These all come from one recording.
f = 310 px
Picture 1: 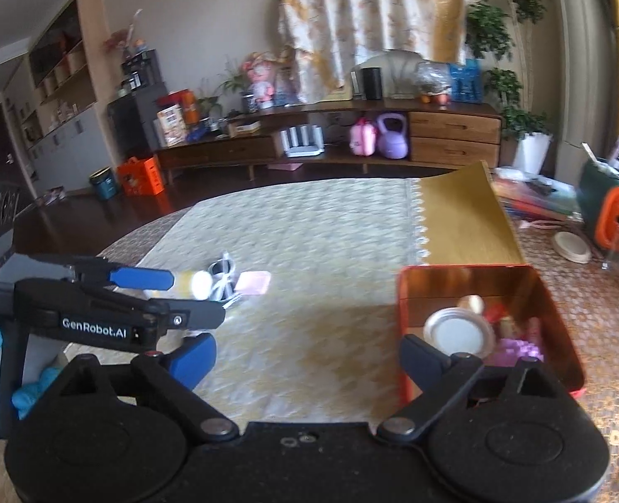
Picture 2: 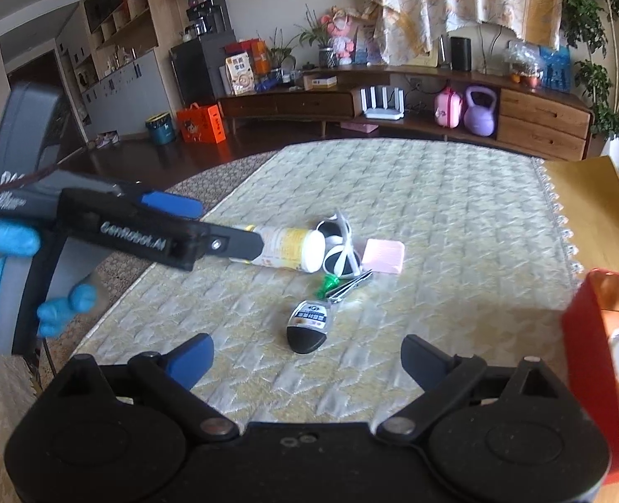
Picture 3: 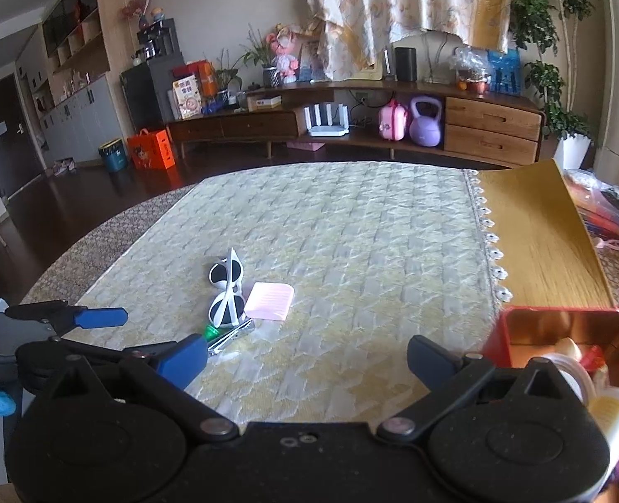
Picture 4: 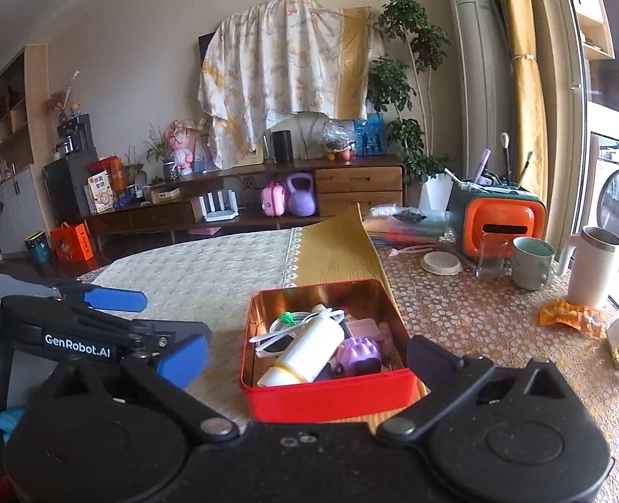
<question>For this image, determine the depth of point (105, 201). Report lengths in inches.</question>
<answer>85.7 inches</answer>
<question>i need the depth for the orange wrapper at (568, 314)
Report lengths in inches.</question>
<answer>13.5 inches</answer>
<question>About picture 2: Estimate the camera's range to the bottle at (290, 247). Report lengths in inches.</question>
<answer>12.4 inches</answer>
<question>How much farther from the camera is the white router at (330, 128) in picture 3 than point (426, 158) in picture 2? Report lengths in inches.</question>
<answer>50.2 inches</answer>
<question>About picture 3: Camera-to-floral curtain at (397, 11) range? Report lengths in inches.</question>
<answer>48.6 inches</answer>
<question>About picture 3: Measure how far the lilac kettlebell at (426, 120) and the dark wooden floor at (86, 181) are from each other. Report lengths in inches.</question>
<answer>122.4 inches</answer>
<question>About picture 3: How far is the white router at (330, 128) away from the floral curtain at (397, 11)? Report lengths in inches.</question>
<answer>33.1 inches</answer>
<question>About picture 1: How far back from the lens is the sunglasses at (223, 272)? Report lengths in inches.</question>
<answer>18.2 inches</answer>
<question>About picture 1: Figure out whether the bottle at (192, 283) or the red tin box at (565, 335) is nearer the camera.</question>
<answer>the red tin box</answer>
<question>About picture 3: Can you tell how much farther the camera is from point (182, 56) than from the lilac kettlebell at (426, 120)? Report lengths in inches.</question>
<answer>24.9 inches</answer>
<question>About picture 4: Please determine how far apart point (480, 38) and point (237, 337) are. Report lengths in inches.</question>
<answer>71.0 inches</answer>
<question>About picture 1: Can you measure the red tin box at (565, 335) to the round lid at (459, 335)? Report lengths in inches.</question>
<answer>4.8 inches</answer>
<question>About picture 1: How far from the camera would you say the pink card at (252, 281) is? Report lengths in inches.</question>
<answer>17.8 inches</answer>
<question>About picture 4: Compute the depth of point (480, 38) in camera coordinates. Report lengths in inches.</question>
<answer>46.2 inches</answer>
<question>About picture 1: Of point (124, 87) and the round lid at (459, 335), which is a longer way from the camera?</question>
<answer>point (124, 87)</answer>
